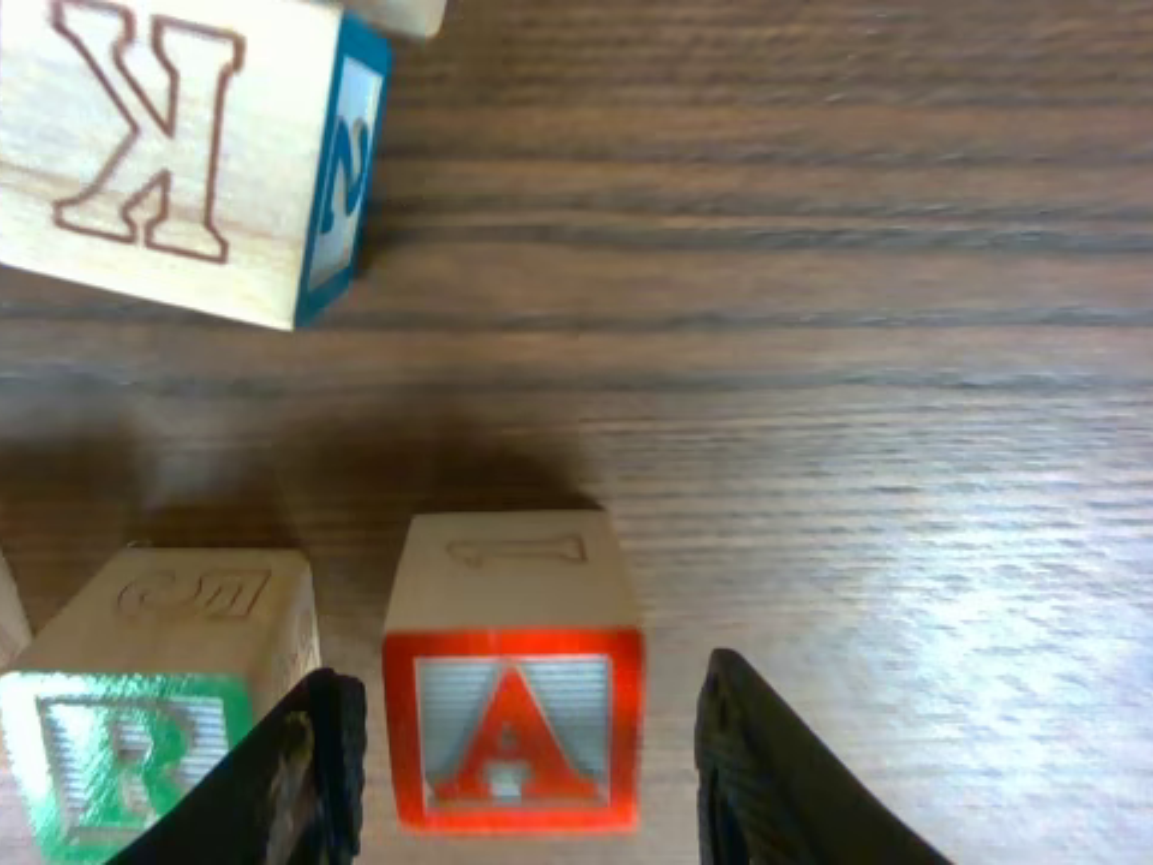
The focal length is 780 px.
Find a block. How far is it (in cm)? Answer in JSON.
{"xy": [515, 669], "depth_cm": 9.0}
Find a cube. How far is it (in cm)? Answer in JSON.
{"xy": [162, 661], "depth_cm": 9.2}
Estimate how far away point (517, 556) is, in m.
0.10
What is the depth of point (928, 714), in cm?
12.7
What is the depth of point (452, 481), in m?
0.12
